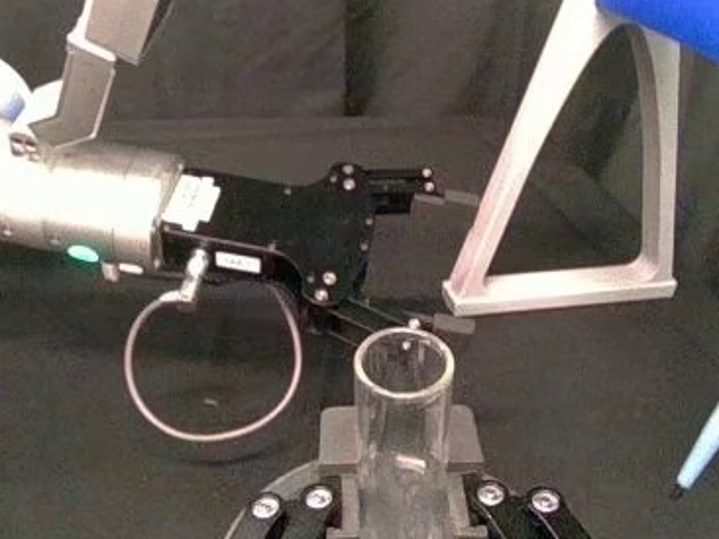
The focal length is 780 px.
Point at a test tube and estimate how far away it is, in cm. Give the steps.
Pixel: (403, 364)
Edges: (358, 458), (446, 458)
Size in the image = 446 - 358 = 88 px
Actual size ≈ 1.5 cm
Distance = focal length · actual size / size in the image = 780 · 1.5 / 88 = 13.3 cm
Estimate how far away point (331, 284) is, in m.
0.34
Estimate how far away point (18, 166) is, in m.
0.35
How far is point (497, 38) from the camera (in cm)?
81.1
